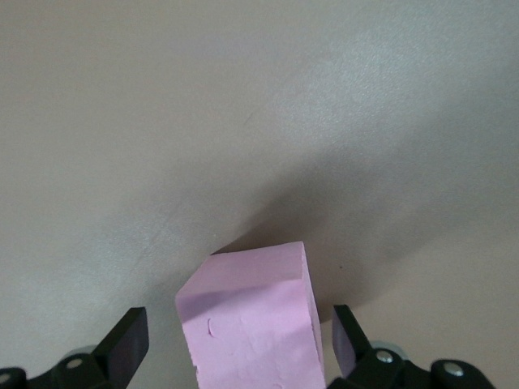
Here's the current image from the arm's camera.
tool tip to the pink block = 2.6 cm
